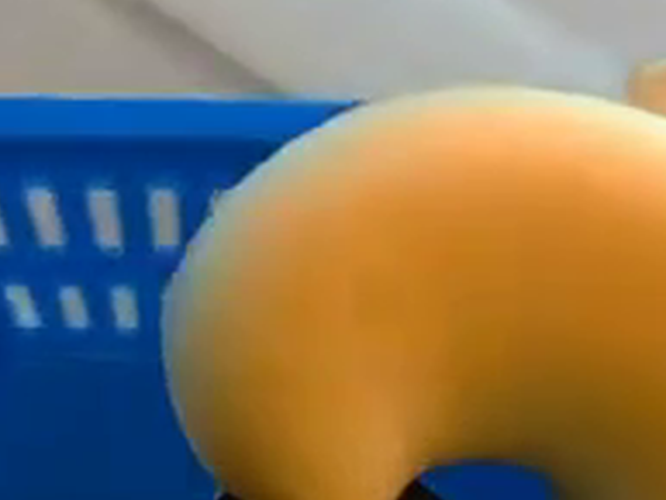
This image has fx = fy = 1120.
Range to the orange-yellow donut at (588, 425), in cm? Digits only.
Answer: 10.3
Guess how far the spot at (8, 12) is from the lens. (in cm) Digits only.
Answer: 18.5
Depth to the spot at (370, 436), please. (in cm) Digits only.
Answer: 9.7
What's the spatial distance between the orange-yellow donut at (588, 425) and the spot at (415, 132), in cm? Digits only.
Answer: 3.1
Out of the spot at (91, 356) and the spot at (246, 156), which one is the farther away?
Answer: spot at (91, 356)
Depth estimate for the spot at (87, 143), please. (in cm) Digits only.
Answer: 11.6
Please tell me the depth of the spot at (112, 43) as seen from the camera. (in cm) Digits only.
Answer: 18.4
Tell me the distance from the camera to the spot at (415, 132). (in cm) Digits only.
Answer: 10.1
